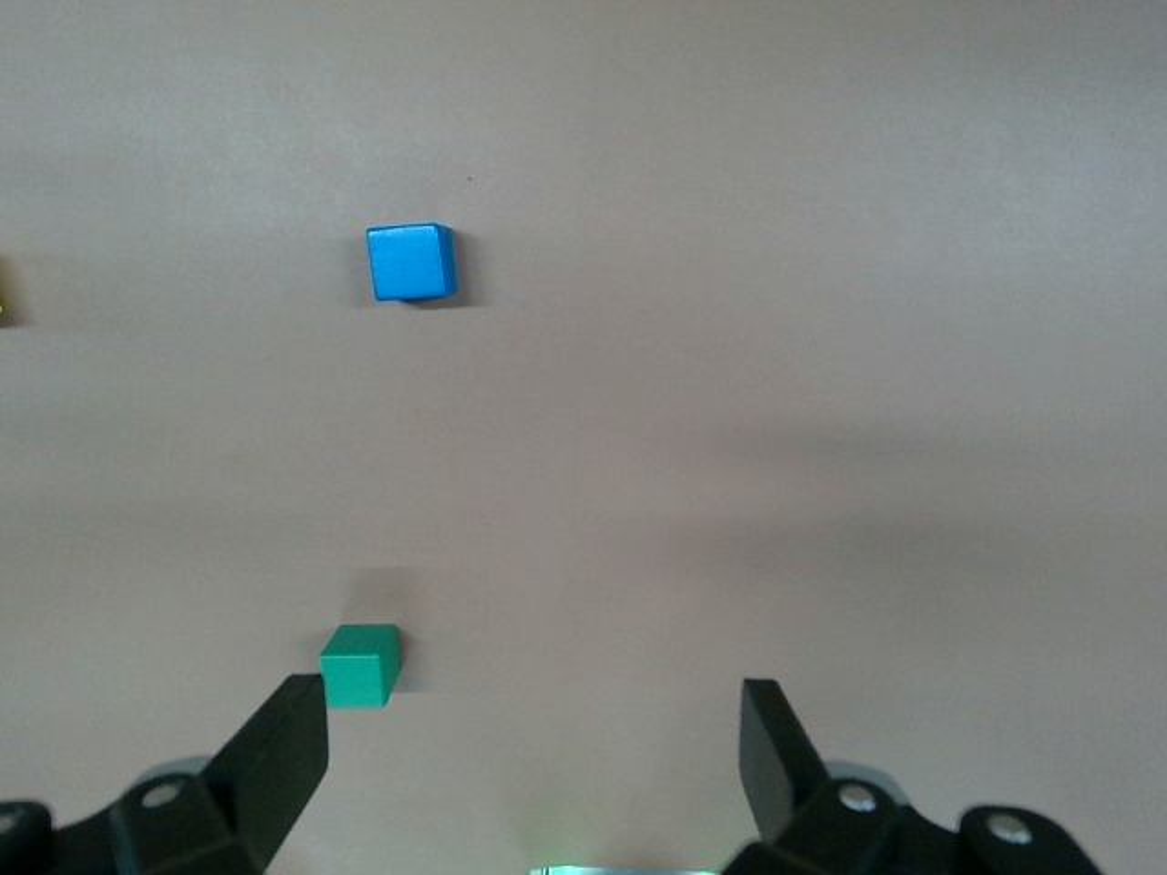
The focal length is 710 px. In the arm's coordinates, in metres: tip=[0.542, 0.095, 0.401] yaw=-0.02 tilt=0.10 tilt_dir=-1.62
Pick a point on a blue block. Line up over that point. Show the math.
Blue block: pixel (411, 256)
Where the gripper would land: (570, 407)
Gap right in the picture ≈ -0.106 m
Gap up in the picture ≈ 0.116 m
Picture right, in the arm's axes = (cos(yaw), sin(yaw)) = (cos(-0.02), sin(-0.02)) = (1.000, -0.020)
Picture up, in the arm's axes = (-sin(yaw), cos(yaw)) = (0.020, 1.000)
Move = gap right × picture right + gap up × picture up = -0.106 × (1.000, -0.020) + 0.116 × (0.020, 1.000) = (-0.104, 0.118) m
New position = tip + move = (0.542, 0.095) + (-0.104, 0.118) = (0.438, 0.213) m
Length of the move = √((-0.104)² + 0.118²) = 0.157 m
Lined up already (within 0.02 m)? 0.157 ≥ 0.02, so no
